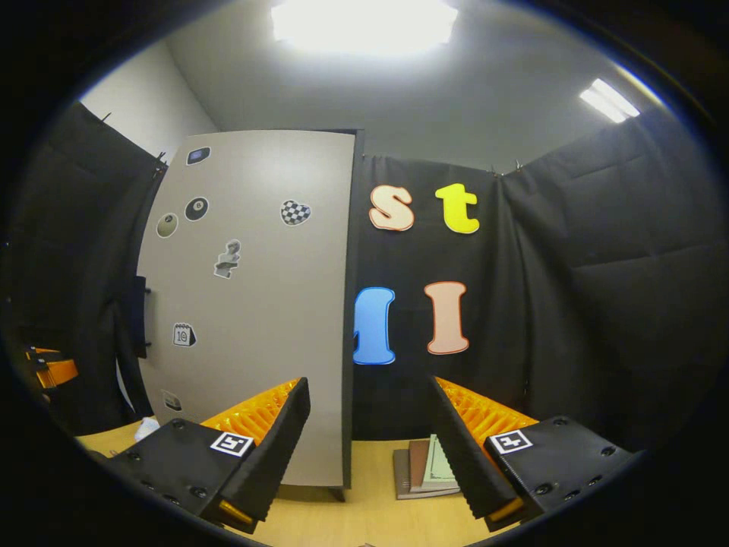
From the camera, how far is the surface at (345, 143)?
45.4 cm
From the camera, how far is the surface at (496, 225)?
102.8 cm
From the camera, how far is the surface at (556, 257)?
69.6 cm
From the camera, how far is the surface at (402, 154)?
130.0 cm
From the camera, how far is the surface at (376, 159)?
121.2 cm
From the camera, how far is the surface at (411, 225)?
105.9 cm
